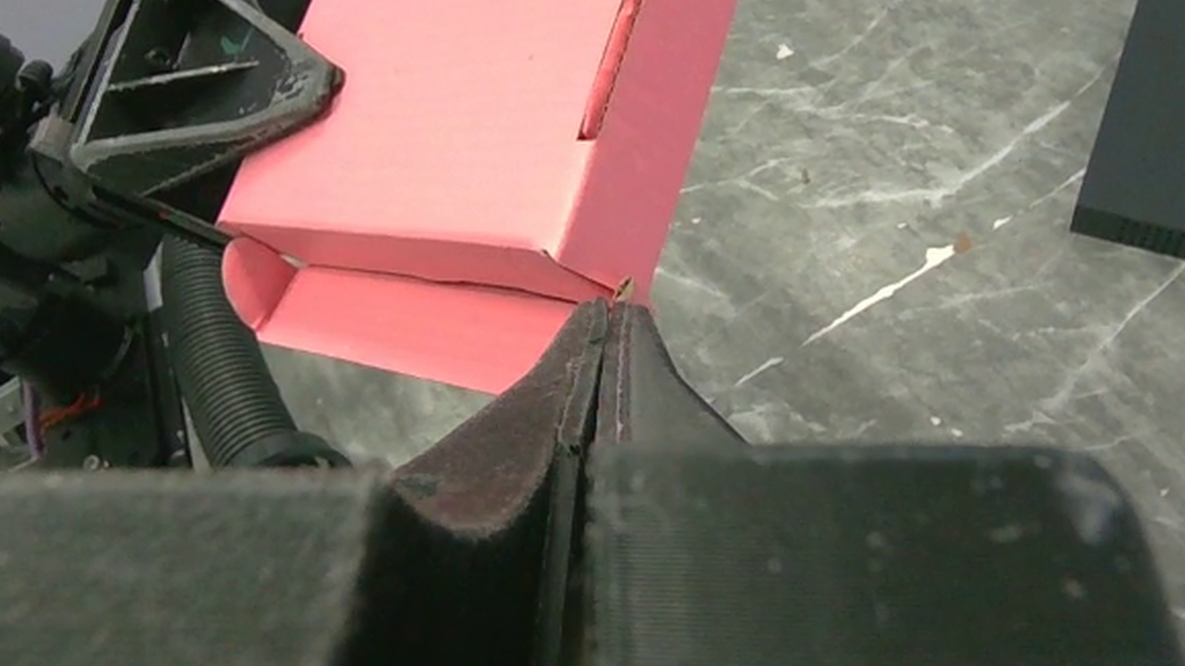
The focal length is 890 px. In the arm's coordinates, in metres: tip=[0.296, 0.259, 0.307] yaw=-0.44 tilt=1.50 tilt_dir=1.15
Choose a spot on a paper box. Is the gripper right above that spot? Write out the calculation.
Paper box: pixel (462, 210)
Going straight down, the gripper lands at: (800, 649)
Gap right in the image ≈ -0.030 m
Gap up in the image ≈ 0.026 m
Image right, in the arm's axes = (cos(yaw), sin(yaw)) = (cos(-0.44), sin(-0.44)) = (0.905, -0.426)
Image up, in the arm's axes = (-sin(yaw), cos(yaw)) = (0.426, 0.905)
Move = gap right × image right + gap up × image up = -0.030 × (0.905, -0.426) + 0.026 × (0.426, 0.905) = (-0.016, 0.036) m
New position = tip + move = (0.296, 0.259) + (-0.016, 0.036) = (0.280, 0.295) m
Distance to move = √((-0.016)² + 0.036²) = 0.039 m
Lined up (within 0.02 m)? 0.039 ≥ 0.02, so no
